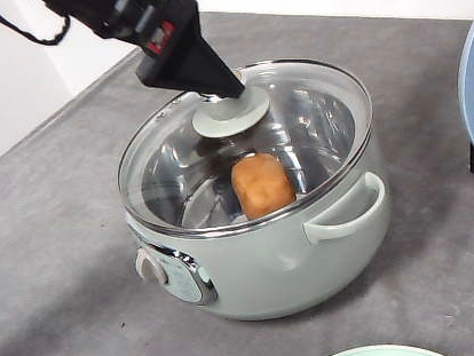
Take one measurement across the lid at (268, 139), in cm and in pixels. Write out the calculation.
Actual span ≈ 23.6 cm
Edge pixels: (125, 201), (369, 96)
Span in pixels = √((369 − 125)² + (201 − 96)²) = 266 px
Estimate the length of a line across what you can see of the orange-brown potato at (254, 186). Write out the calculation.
Actual span ≈ 5.1 cm
Edge pixels: (236, 194), (284, 173)
Span in pixels = √((284 − 236)² + (194 − 173)²) = 52 px
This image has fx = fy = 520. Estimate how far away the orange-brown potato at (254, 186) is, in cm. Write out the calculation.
Distance from the camera = focal length × actual span ÷ span in pixels = 520 × 5.1 ÷ 52 = 51.0 cm
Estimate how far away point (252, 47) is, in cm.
88.5
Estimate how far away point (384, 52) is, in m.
0.754
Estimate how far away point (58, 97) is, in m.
1.617
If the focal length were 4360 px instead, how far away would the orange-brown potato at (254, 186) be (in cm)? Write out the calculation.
Distance from the camera = focal length × actual span ÷ span in pixels = 4360 × 5.1 ÷ 52 = 427.6 cm
